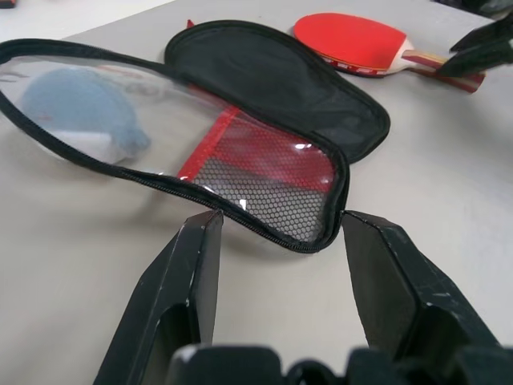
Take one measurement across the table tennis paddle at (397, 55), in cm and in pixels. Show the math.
Physical size ≈ 24.3 cm
Endpoints: (294, 29), (483, 77)
Apparent size = √((483 − 294)² + (77 − 29)²) = 195 px
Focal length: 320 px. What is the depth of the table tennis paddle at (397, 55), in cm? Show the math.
Distance from the camera = focal length × physical size ÷ apparent size = 320 × 24.3 ÷ 195 = 39.9 cm
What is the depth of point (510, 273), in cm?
22.4
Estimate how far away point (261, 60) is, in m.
0.378
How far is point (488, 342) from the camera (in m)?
0.059
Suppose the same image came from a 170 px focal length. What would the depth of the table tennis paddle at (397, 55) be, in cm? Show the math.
Distance from the camera = focal length × physical size ÷ apparent size = 170 × 24.3 ÷ 195 = 21.2 cm
